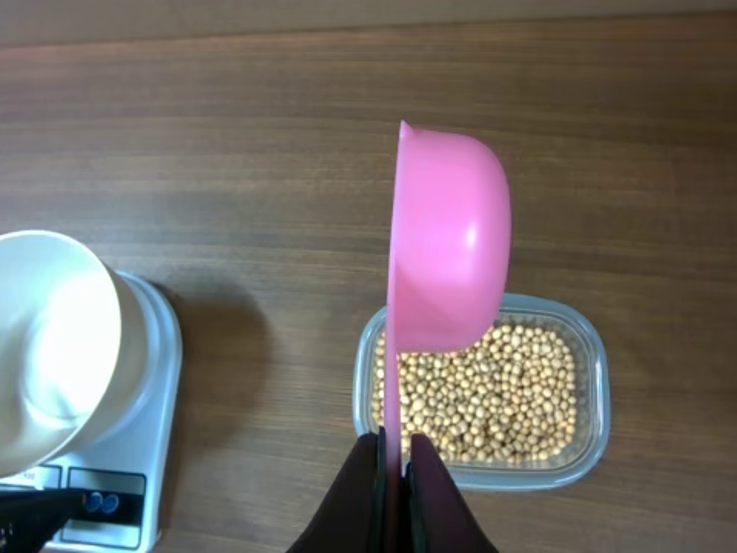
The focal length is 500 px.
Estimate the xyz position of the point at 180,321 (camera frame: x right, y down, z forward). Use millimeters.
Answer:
(-162, 39, 440)

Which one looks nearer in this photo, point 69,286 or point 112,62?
point 69,286

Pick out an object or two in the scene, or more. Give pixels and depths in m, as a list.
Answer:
- pink scoop (449, 231): 0.103 m

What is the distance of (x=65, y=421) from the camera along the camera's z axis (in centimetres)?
39.1

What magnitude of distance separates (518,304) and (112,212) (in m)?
0.386

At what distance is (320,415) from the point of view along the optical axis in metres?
0.397

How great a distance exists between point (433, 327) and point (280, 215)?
1.181 ft

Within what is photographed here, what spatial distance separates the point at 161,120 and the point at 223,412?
0.969 ft

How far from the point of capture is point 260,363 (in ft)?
1.369

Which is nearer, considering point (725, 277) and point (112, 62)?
point (725, 277)

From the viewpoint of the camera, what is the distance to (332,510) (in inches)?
2.55

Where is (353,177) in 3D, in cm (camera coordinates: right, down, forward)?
(-1.2, -8.9, 45.0)

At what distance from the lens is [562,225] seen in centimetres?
40.4

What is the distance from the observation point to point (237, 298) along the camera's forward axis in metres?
0.437

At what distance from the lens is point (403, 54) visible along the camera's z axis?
0.478 meters

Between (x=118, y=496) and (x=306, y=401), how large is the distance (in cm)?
15.7

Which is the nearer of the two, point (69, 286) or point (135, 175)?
point (69, 286)

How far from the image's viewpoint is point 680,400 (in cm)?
35.2
